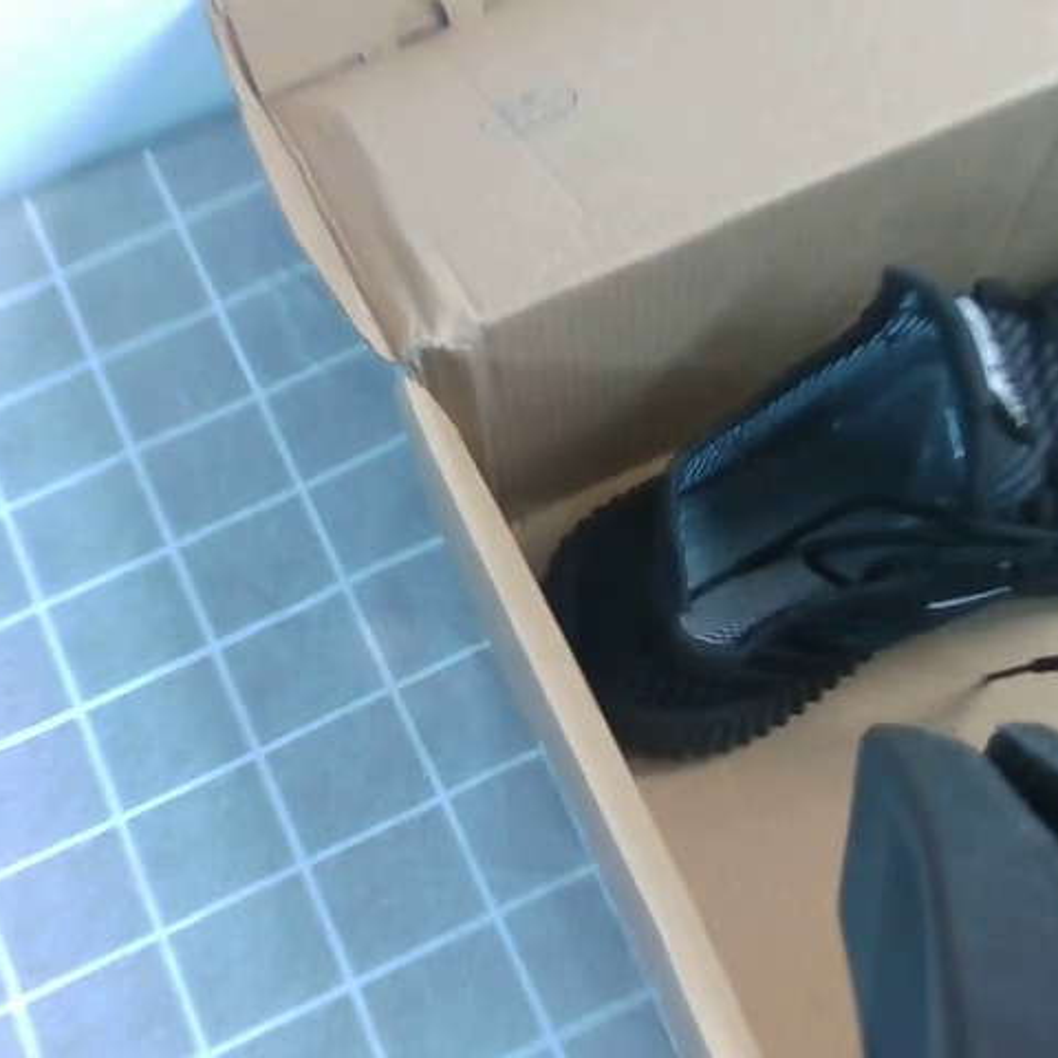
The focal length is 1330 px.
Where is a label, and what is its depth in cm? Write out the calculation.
Location: (984, 340)
Endpoints: (967, 299), (1017, 424)
Size in the image = √((1017 - 967)² + (424 - 299)²) = 135 px
True size ≈ 3.7 cm
Depth = focal length · true size / size in the image = 1330 · 3.7 / 135 = 36.5 cm
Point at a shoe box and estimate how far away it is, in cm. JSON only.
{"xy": [594, 214], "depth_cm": 33.8}
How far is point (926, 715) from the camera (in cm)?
41.5
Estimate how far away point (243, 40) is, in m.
0.441
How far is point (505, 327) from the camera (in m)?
0.324
